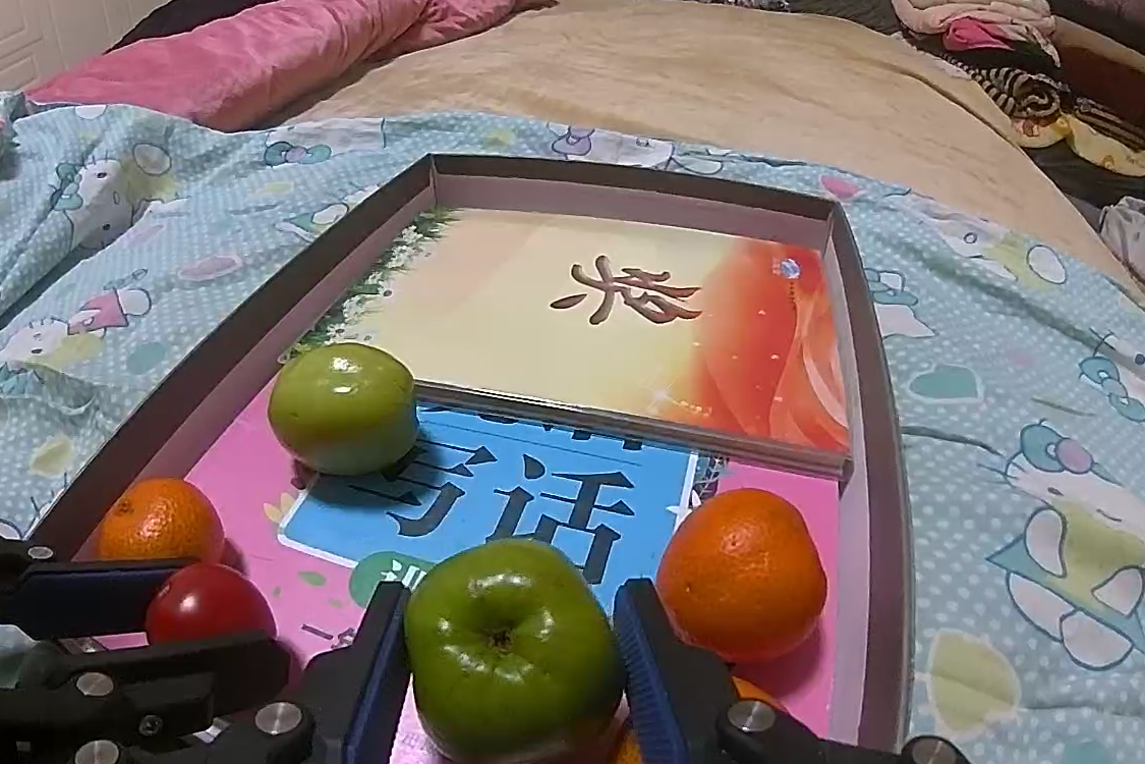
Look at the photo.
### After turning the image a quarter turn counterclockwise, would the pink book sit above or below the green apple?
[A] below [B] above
[A]

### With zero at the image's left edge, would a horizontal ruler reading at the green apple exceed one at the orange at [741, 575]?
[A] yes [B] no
[B]

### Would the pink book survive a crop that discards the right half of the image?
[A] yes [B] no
[A]

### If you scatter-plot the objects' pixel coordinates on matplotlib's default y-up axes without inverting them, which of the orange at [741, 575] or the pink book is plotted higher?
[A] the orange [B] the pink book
[A]

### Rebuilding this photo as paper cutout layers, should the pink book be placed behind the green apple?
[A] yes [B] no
[A]

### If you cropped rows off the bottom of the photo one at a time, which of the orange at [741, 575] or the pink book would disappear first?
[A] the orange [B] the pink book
[A]

